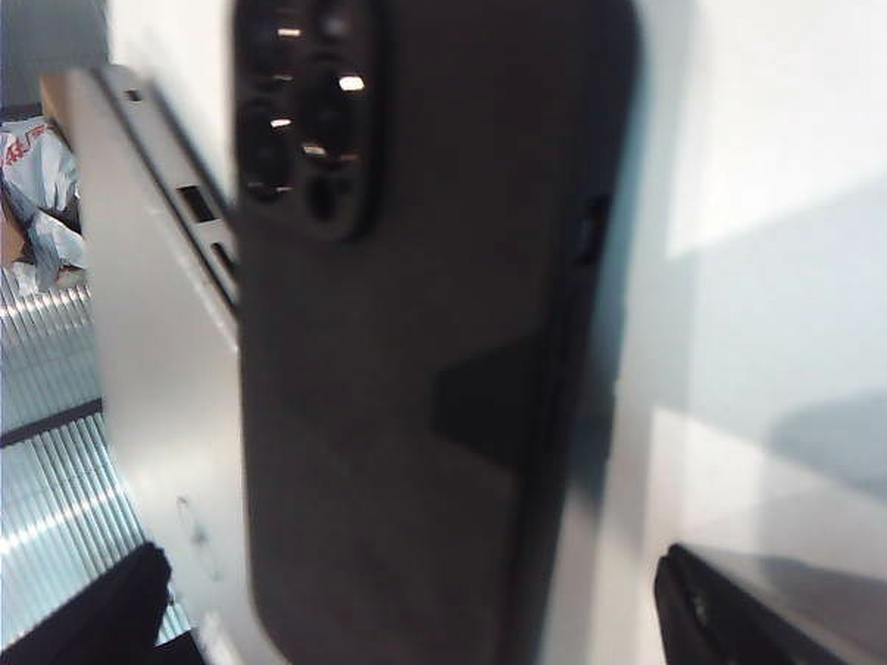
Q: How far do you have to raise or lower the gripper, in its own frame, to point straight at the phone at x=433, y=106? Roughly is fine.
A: Up 2 inches.
